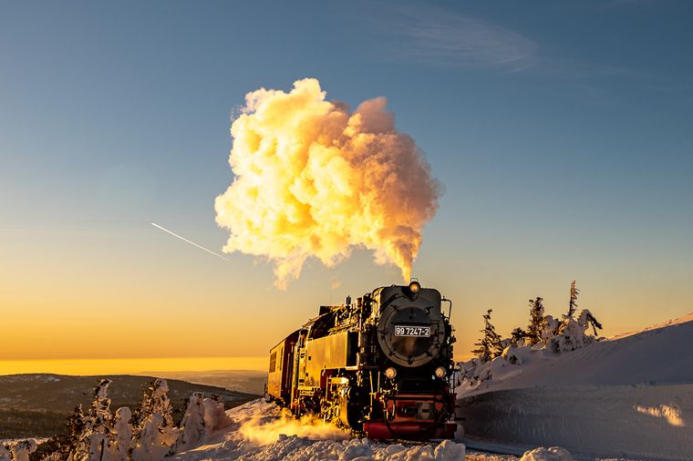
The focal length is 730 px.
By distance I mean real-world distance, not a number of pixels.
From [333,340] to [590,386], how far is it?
884cm

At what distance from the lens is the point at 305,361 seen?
29850 millimetres

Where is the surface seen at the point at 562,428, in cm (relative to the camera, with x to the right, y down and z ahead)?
(749, 690, 2510)

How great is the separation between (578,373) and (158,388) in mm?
21284

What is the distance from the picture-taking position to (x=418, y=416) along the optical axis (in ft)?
65.8

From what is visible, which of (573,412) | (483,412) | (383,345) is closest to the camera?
(383,345)

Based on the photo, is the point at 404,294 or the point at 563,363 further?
the point at 563,363

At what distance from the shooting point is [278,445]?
21.2 metres

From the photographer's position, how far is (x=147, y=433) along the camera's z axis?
105ft

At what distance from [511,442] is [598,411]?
15.4 feet

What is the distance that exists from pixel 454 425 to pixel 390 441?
1.95 meters

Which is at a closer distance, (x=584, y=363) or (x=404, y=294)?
(x=404, y=294)

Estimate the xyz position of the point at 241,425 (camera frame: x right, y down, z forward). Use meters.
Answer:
(-5.14, 9.59, 35.98)

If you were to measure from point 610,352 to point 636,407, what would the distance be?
23.2 feet

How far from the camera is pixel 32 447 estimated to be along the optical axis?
30.8 m

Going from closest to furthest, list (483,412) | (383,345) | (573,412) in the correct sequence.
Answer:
(383,345) → (573,412) → (483,412)

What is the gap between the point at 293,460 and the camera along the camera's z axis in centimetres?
1826

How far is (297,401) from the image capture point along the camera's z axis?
103 feet

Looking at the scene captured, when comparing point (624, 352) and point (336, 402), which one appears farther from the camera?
point (624, 352)

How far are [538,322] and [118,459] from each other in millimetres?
27170

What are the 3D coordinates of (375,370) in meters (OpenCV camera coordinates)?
(0.83, 4.04, 21.03)

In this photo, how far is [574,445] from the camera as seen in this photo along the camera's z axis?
79.4 feet

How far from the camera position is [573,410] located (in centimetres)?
2489
